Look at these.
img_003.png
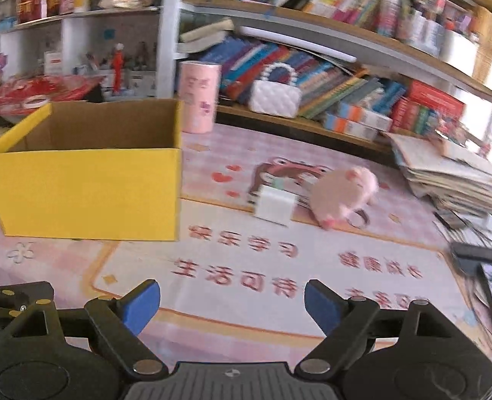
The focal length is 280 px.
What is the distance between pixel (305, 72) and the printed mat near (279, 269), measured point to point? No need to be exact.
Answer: That's roughly 59 cm.
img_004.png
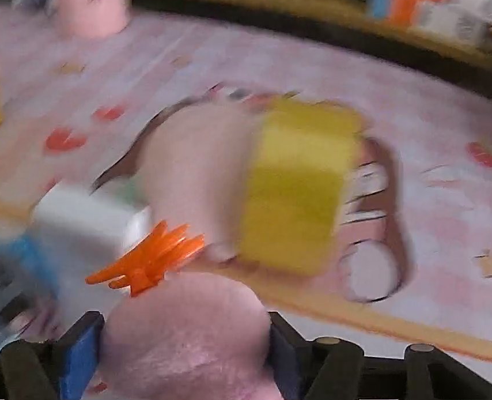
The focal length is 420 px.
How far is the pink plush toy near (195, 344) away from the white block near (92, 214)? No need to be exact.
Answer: My estimate is 11 cm.
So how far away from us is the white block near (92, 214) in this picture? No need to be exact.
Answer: 20 cm from the camera.
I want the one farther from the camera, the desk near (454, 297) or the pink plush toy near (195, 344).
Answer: The desk is more distant.
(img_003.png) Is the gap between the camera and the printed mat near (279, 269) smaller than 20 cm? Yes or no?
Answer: no
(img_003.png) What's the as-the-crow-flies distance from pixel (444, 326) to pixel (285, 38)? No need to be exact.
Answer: I'd say 75 cm.
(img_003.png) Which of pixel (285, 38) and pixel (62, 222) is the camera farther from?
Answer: That would be pixel (285, 38).
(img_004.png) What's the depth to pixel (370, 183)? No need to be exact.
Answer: 30 cm, roughly.
